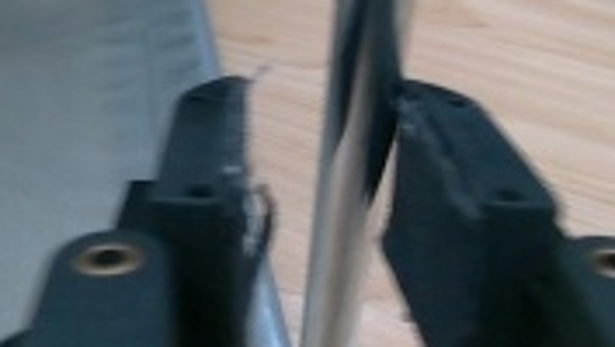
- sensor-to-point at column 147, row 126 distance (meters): 0.277
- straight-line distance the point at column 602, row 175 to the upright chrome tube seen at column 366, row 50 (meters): 0.212
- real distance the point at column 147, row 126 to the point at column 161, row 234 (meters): 0.207
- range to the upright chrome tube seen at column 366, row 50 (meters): 0.088
